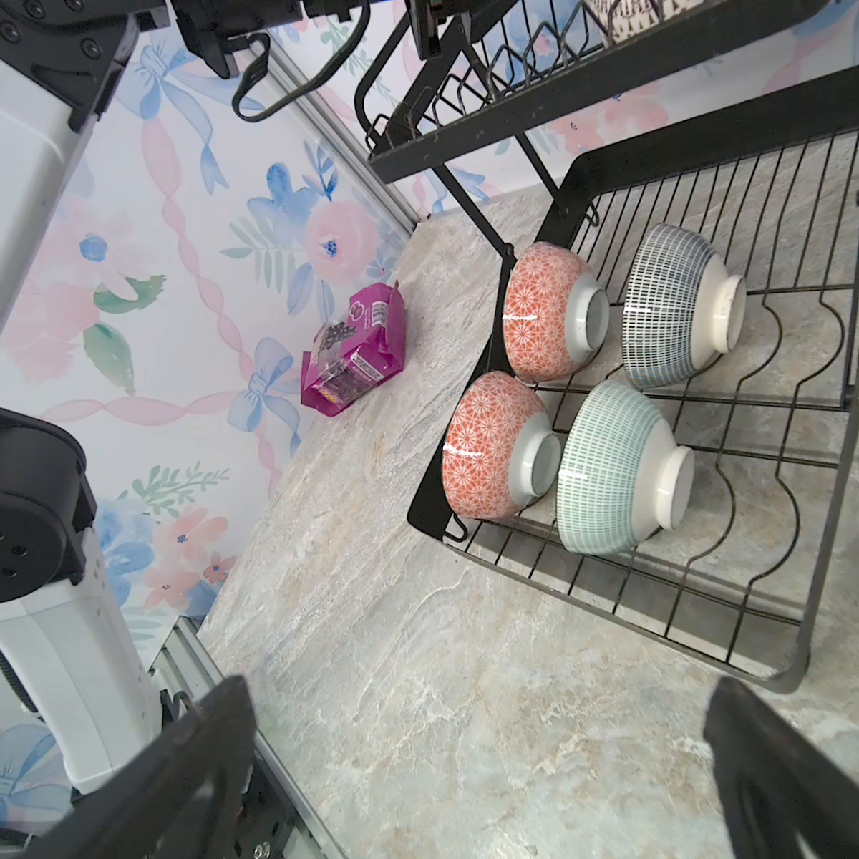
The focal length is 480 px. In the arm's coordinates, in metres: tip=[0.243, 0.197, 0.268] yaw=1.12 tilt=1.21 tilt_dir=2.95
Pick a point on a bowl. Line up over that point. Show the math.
Bowl: pixel (503, 445)
Spot straight below the gripper: (757, 791)
Offset right in the picture ≈ -0.092 m
Offset up in the picture ≈ 0.192 m
Picture right, in the arm's axes = (cos(yaw), sin(yaw)) = (cos(1.12), sin(1.12)) = (0.436, 0.900)
Picture up, in the arm's axes = (-sin(yaw), cos(yaw)) = (-0.900, 0.436)
Move = offset right × picture right + offset up × picture up = -0.092 × (0.436, 0.900) + 0.192 × (-0.900, 0.436) = (-0.213, 0.001) m
Goal = tip + move = (0.243, 0.197) + (-0.213, 0.001) = (0.030, 0.198) m
Distance to move = √((-0.213)² + 0.001²) = 0.213 m
Lined up already (within 0.02 m)? 0.213 ≥ 0.02, so no
